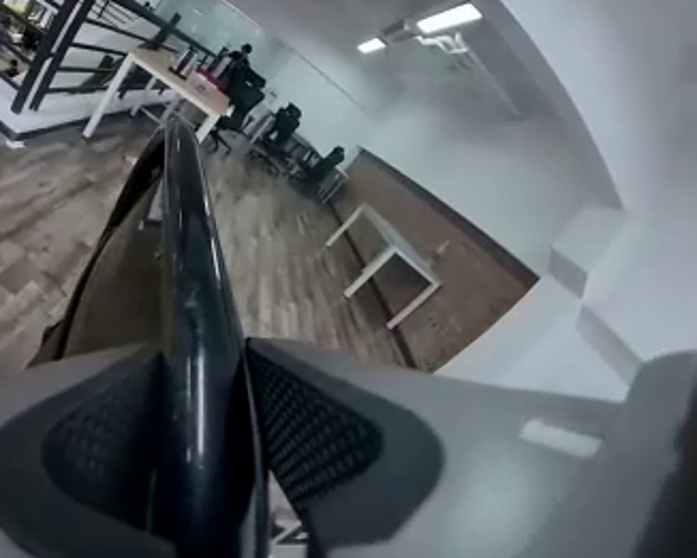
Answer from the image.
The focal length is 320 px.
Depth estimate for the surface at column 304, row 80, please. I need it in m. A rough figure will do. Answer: 4.92 m
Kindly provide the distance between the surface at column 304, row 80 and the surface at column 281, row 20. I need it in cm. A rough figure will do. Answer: 113 cm
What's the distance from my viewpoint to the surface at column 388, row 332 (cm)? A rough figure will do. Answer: 380 cm
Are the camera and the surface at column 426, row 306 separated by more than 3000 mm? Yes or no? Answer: yes
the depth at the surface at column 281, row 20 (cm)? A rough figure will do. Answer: 427 cm
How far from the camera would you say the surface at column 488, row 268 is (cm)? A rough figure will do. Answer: 340 cm
